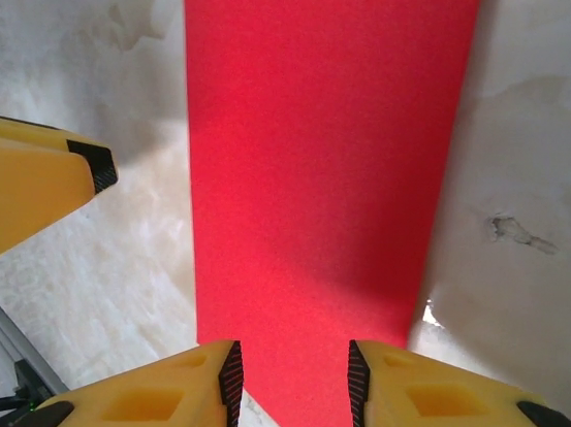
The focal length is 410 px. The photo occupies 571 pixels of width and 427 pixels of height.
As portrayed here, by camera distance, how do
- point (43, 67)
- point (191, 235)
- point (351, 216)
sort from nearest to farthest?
point (351, 216) < point (191, 235) < point (43, 67)

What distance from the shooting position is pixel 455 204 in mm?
91

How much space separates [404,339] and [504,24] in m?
0.078

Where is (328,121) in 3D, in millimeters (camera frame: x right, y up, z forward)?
(12, 25, 110)

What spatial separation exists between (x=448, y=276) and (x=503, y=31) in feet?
0.178

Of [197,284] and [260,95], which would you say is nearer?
[260,95]

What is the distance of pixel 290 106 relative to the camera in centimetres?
11.8

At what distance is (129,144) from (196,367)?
5.57 inches

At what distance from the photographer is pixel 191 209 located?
0.546 ft

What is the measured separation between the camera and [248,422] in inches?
6.70

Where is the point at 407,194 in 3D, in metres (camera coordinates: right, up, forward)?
(0.030, 0.005, 0.098)

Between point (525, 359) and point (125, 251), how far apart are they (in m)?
0.191

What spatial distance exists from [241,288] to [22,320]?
39.5 cm

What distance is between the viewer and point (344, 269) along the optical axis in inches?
4.61

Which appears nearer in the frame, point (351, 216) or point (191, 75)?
point (351, 216)

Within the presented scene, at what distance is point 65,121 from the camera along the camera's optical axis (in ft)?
0.788

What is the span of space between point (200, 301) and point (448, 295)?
4.34 inches

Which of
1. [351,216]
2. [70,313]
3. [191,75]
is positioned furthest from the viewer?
[70,313]

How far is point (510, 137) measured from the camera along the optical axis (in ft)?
0.264

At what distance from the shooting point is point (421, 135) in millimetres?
93

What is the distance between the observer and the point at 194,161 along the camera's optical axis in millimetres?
157

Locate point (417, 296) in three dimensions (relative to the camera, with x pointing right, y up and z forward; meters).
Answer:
(0.034, -0.021, 0.103)

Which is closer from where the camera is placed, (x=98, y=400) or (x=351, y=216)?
(x=98, y=400)
